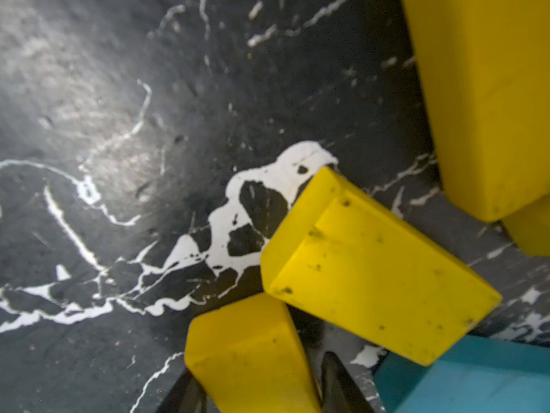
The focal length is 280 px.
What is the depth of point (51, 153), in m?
0.06
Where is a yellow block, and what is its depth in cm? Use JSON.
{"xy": [245, 340], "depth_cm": 7.2}
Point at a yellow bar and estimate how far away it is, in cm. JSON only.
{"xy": [374, 266], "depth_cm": 6.4}
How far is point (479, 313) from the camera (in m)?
0.07
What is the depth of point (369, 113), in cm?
6.4
